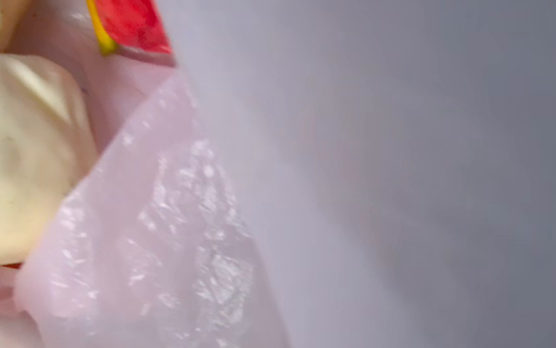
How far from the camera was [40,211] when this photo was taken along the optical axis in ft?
0.432

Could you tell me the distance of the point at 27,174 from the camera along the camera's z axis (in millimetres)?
129

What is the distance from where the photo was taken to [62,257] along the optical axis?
0.437ft

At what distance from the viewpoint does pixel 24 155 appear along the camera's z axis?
12.8cm
